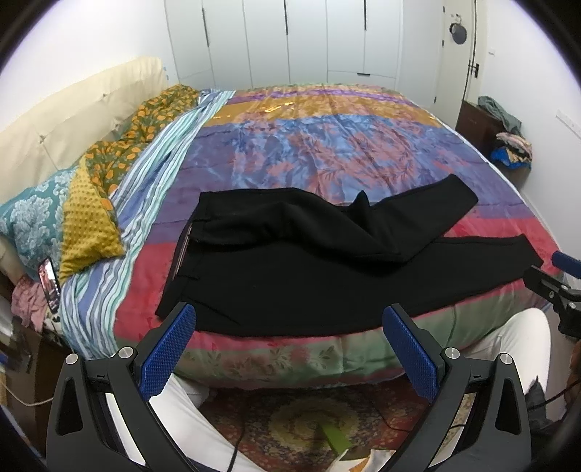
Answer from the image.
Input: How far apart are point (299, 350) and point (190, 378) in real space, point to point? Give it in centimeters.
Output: 22.1
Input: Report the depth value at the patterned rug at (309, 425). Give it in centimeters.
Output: 54.6
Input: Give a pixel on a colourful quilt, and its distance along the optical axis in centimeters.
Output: (327, 145), 69.3 cm
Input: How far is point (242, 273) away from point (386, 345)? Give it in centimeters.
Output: 27.4
